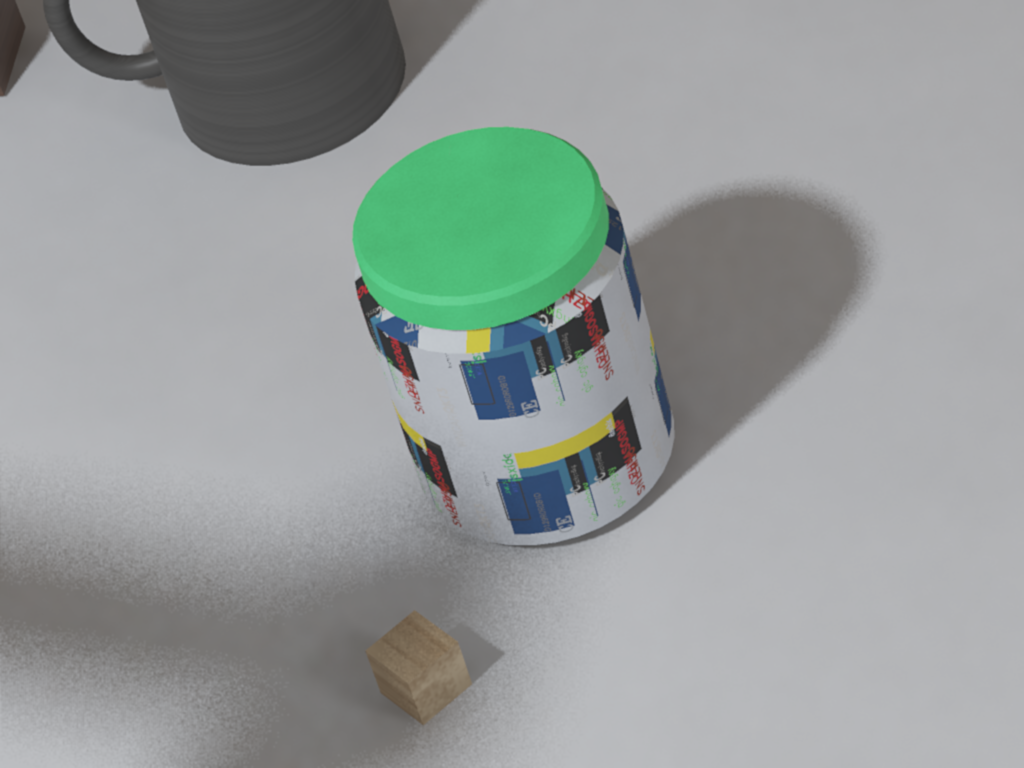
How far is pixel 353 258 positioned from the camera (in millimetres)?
1386

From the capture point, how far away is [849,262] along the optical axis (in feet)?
4.365

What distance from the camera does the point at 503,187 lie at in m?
1.217

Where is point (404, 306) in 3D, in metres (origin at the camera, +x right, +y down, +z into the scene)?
(-0.034, -0.024, 1.197)

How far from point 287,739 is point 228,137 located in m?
0.287

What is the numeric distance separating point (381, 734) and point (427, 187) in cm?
17.7

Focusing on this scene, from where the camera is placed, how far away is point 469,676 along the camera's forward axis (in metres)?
1.229

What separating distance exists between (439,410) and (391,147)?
0.737ft

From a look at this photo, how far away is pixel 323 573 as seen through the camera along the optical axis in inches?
50.38

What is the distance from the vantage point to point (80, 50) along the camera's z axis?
4.727 ft

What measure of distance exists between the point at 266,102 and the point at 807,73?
20.1 centimetres

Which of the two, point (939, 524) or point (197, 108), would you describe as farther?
point (197, 108)

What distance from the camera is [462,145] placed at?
1.235 meters

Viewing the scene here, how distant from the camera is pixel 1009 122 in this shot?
4.471ft

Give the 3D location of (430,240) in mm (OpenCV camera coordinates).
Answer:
(-26, -46, 1207)

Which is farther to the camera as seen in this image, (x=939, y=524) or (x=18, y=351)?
(x=18, y=351)

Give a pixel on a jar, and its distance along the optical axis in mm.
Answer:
(512,335), 1195 mm
